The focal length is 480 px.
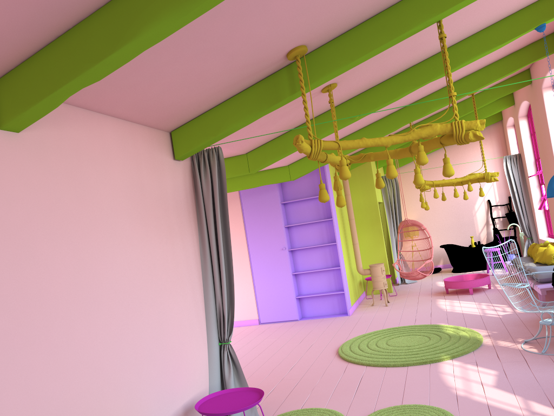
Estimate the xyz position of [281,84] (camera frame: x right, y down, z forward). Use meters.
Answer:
(0.04, -1.18, 4.38)

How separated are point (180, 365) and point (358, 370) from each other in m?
2.41

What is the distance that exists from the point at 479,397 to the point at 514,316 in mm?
3231

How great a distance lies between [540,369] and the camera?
16.0 ft

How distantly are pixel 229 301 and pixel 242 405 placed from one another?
4.09 ft

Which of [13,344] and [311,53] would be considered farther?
[311,53]

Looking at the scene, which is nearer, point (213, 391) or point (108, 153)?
point (108, 153)

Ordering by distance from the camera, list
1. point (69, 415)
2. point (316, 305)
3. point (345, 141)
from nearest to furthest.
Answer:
1. point (69, 415)
2. point (345, 141)
3. point (316, 305)

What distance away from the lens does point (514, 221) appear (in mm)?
12871

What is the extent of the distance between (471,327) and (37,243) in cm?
597

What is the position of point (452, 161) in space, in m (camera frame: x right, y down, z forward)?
(4.96, -1.48, 13.61)

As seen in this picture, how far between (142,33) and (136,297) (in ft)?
6.94

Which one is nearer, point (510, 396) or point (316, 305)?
point (510, 396)

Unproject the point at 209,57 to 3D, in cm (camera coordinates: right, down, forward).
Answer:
(-51, -118, 362)

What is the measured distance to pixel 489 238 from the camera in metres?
13.3

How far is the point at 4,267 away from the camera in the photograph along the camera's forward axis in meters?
2.72

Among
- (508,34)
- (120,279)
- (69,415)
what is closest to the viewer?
(69,415)

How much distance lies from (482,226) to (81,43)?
503 inches

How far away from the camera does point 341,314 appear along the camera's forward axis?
30.6 feet

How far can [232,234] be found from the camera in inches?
386

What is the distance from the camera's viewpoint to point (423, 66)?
19.4 ft

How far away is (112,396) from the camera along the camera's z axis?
339 cm

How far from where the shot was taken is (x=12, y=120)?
2.81 m
